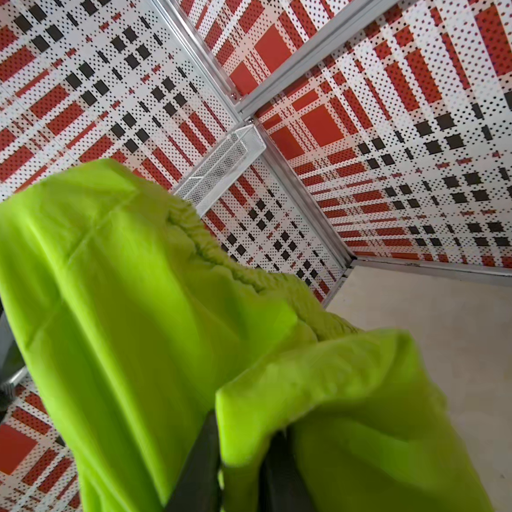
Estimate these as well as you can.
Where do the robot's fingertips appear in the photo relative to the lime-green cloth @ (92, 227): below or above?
below
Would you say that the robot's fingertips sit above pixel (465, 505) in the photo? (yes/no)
yes
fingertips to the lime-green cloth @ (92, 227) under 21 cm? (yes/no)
yes
